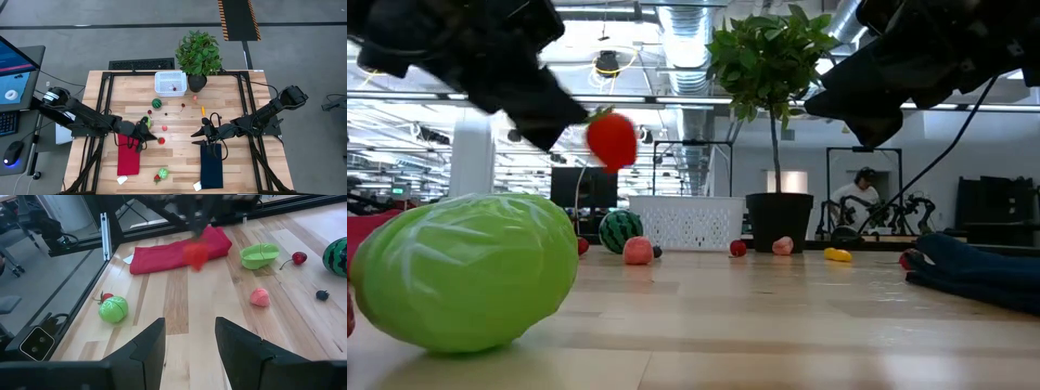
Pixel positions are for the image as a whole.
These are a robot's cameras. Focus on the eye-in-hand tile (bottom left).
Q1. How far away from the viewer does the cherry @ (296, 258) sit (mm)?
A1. around 333 millimeters

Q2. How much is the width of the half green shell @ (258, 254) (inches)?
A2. around 2 inches

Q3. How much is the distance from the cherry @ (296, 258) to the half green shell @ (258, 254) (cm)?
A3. around 7 centimeters

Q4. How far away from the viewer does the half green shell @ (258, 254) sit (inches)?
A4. around 13 inches

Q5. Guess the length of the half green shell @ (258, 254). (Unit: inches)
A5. around 3 inches

